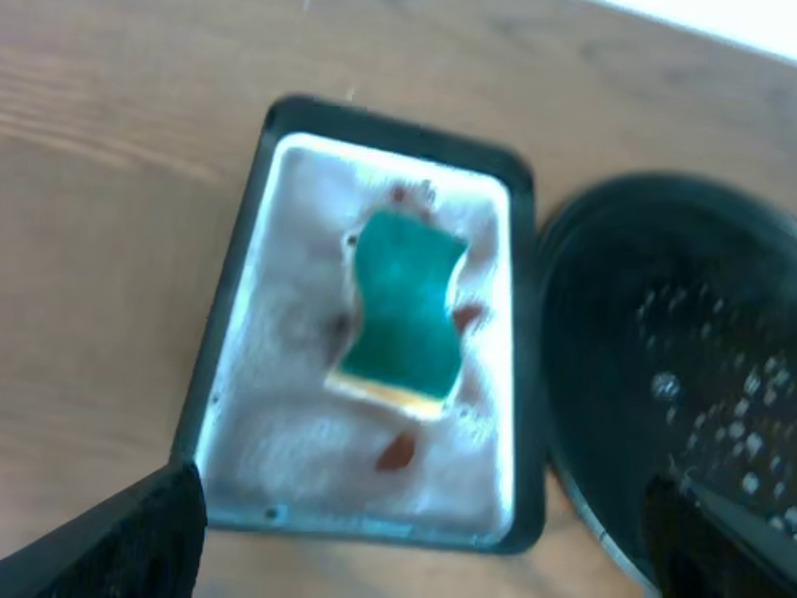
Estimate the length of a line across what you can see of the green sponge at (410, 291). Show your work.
True size ≈ 11.6 cm
Edge pixels: (388, 404), (424, 225)
Size in pixels = sqrt((424 - 388)^2 + (404 - 225)^2) = 183 px
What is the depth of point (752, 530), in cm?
6.9
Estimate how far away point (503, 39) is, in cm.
52.2
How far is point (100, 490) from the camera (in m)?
0.26
